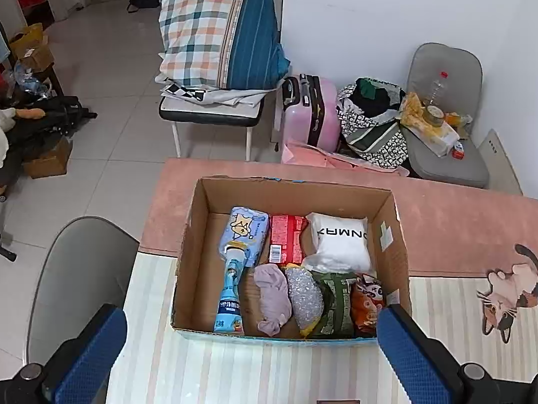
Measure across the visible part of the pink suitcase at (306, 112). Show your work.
Physical span ~ 21.5 cm
Opposite edges: (283, 112), (337, 113)
Span in the image = sqrt((337 - 283)**2 + (113 - 112)**2) = 54 px
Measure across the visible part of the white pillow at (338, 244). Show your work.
Physical span ~ 9.7 cm
Opposite edges: (336, 272), (341, 218)
Span in the image = sqrt((341 - 336)**2 + (272 - 218)**2) = 54 px
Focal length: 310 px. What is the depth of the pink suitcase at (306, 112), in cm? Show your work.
Distance = focal length * physical span / span in the image = 310 * 21.5 / 54 = 123.4 cm
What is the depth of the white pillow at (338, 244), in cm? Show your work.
Distance = focal length * physical span / span in the image = 310 * 9.7 / 54 = 55.7 cm
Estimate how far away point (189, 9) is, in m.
1.074
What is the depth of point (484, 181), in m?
1.069
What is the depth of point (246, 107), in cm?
122.5
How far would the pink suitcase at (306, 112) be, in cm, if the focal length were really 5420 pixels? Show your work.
Distance = focal length * physical span / span in the image = 5420 * 21.5 / 54 = 2158.0 cm
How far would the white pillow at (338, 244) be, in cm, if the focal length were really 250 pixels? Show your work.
Distance = focal length * physical span / span in the image = 250 * 9.7 / 54 = 44.9 cm
